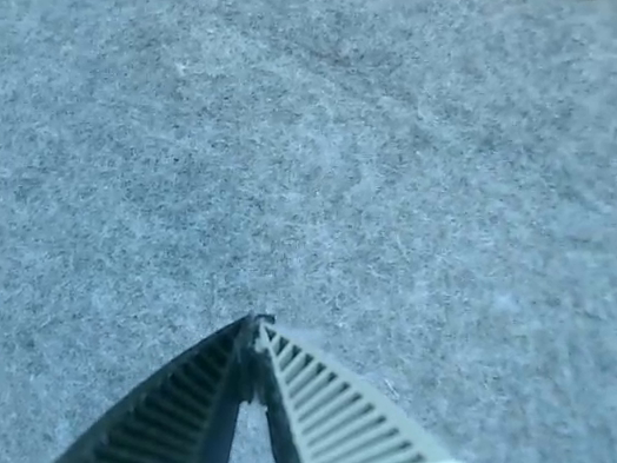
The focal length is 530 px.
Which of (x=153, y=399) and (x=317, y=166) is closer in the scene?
(x=153, y=399)

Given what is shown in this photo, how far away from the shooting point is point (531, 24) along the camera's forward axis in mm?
200

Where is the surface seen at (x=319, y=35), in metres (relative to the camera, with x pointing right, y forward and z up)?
(0.004, 0.203, 0.073)

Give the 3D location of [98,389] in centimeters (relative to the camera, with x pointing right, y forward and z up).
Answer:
(-7.2, 17.9, -5.4)

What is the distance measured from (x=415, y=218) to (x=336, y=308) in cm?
4.2

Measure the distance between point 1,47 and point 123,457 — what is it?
0.190 metres

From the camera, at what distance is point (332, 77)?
19.9 cm

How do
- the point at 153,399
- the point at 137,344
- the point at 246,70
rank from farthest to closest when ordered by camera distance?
1. the point at 246,70
2. the point at 137,344
3. the point at 153,399

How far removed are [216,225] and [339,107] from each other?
2.46 inches

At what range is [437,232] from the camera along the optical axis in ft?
0.609

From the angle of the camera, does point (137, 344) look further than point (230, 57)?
No

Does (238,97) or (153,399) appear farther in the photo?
(238,97)

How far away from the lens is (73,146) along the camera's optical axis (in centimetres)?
19.8

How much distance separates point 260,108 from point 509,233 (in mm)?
99

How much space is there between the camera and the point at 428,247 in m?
0.185

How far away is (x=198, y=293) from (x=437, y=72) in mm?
118

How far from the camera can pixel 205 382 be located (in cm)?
10.5

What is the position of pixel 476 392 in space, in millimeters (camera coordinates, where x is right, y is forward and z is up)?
(55, 174, -53)

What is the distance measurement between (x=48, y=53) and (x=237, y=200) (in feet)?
0.318

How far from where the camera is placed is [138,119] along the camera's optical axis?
0.654 feet

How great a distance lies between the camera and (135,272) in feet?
0.613

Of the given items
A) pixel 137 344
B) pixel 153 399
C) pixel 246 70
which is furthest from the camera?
pixel 246 70

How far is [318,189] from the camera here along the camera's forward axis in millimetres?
191
